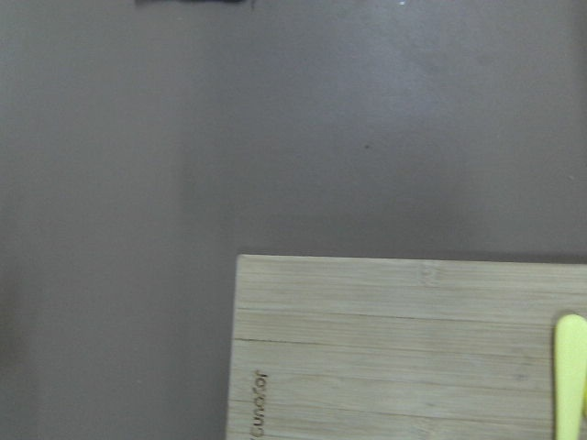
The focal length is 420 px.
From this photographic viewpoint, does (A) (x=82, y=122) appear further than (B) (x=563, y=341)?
Yes

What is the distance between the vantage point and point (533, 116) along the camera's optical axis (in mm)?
324

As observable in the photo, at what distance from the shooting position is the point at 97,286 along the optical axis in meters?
0.357

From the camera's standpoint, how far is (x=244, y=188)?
1.145ft

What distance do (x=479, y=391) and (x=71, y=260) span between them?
33.6 centimetres

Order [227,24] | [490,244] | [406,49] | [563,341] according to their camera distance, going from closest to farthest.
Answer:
[563,341] → [490,244] → [406,49] → [227,24]

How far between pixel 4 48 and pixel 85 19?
8.5 centimetres

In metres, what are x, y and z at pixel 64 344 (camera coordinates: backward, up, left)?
(-0.355, -0.106, 0.193)

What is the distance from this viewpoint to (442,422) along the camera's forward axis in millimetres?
295

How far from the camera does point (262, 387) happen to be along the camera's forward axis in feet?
1.029

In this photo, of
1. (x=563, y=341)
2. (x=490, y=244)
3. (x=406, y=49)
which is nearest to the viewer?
(x=563, y=341)

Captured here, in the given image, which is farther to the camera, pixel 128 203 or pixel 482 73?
pixel 128 203

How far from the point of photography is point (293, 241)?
0.338 m

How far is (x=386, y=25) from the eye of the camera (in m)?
0.348

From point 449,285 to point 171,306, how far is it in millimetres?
218

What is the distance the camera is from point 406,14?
34.7 centimetres

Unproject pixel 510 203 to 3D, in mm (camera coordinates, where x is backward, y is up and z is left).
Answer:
(-319, 11, -162)

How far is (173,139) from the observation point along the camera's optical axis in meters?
0.362

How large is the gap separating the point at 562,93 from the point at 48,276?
0.443 meters

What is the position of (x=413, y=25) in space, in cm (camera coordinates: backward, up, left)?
(-34.5, 15.8, -9.6)

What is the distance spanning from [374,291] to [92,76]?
30.9cm

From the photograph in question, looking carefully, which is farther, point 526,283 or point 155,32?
point 155,32

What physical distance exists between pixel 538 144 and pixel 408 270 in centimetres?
14.0
